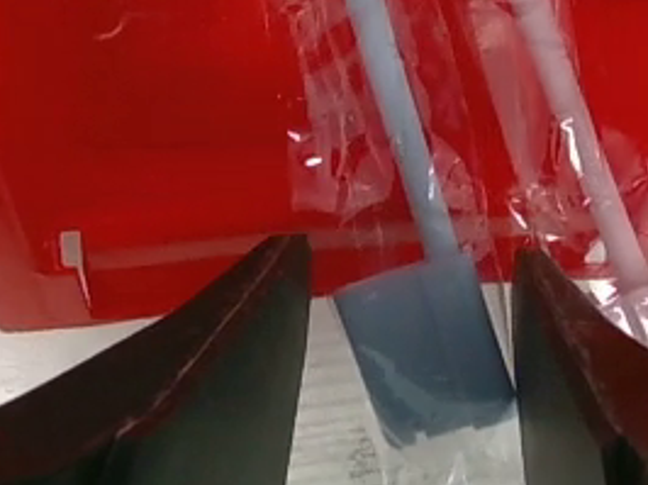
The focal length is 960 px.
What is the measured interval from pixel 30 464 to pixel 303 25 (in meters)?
0.113

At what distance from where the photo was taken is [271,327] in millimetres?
122

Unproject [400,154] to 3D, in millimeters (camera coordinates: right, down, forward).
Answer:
(12, -13, 143)

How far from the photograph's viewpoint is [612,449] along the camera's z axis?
0.073 metres

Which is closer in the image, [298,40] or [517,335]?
[517,335]

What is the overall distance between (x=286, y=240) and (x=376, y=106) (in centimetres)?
2.5

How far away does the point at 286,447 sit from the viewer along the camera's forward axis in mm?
135

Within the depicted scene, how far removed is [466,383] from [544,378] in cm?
5.0

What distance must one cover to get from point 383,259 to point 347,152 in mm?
18

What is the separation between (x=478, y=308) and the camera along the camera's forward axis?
0.142 meters

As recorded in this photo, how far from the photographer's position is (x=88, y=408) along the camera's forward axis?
87 millimetres

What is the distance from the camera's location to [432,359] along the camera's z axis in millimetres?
142

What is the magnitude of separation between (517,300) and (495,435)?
0.072 feet

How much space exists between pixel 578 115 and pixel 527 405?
0.169 ft

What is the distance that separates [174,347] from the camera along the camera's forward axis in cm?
10.2

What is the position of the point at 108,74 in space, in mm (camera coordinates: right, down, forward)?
(-37, -29, 170)

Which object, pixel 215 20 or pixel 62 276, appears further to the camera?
pixel 215 20

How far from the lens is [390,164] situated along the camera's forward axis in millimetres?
147

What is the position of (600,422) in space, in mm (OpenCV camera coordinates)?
(23, 15, 80)

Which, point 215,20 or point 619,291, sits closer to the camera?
point 619,291

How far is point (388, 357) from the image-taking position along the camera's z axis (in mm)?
142
